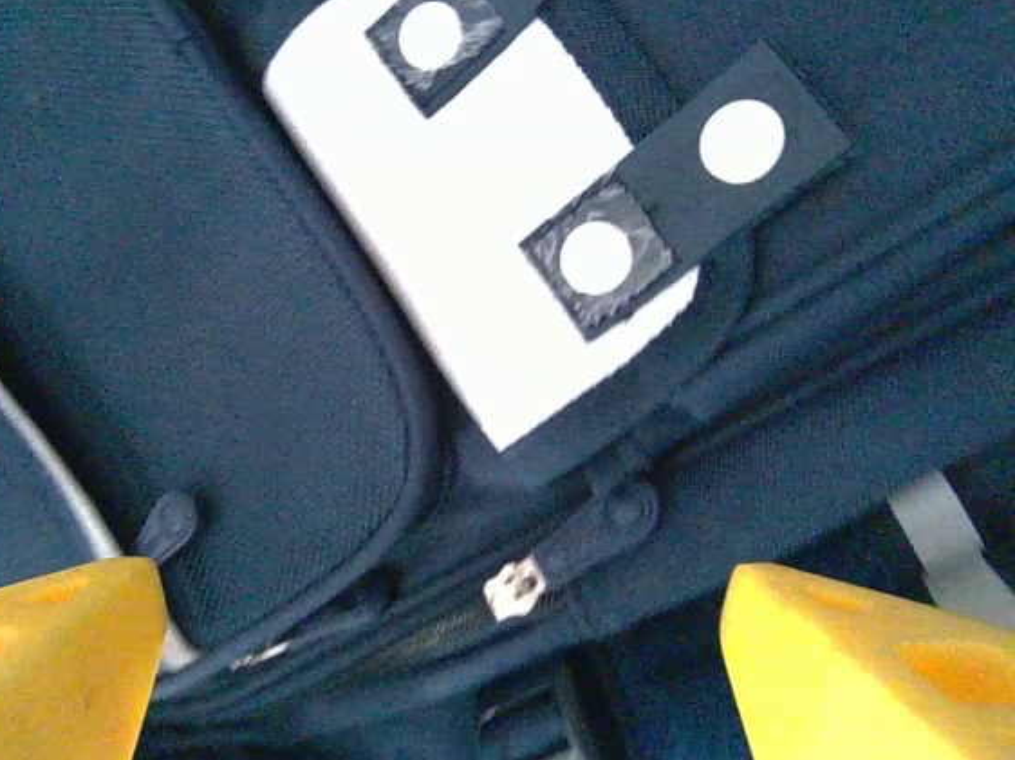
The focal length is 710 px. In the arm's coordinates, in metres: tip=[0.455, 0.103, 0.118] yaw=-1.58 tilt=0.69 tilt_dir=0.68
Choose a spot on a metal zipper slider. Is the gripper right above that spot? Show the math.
Metal zipper slider: pixel (611, 522)
Where the gripper would land: (583, 513)
Offset right in the image: about 0.006 m
Offset up in the image: about -0.001 m
Image right, in the arm's axes = (cos(yaw), sin(yaw)) = (cos(-1.58), sin(-1.58)) = (-0.009, -1.000)
Image up, in the arm's axes = (-sin(yaw), cos(yaw)) = (1.000, -0.009)
Move = offset right * image right + offset up * image up = 0.006 * (-0.009, -1.000) + (-0.001) * (1.000, -0.009) = (-0.001, -0.006) m
New position = tip + move = (0.455, 0.103) + (-0.001, -0.006) = (0.454, 0.097) m
Distance to move = sqrt((-0.001)^2 + (-0.006)^2) = 0.006 m
Lined up (within 0.02 m)? 0.006 < 0.02, so yes
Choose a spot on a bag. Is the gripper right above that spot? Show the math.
Bag: pixel (347, 394)
Where the gripper would land: (583, 513)
Offset right in the image: about -0.048 m
Offset up in the image: about 0.025 m
Image right, in the arm's axes = (cos(yaw), sin(yaw)) = (cos(-1.58), sin(-1.58)) = (-0.009, -1.000)
Image up, in the arm's axes = (-sin(yaw), cos(yaw)) = (1.000, -0.009)
Move = offset right * image right + offset up * image up = -0.048 * (-0.009, -1.000) + 0.025 * (1.000, -0.009) = (0.025, 0.048) m
New position = tip + move = (0.455, 0.103) + (0.025, 0.048) = (0.480, 0.151) m
Distance to move = sqrt(0.025^2 + 0.048^2) = 0.054 m
Lined up (within 0.02 m)? 0.054 >= 0.02, so no
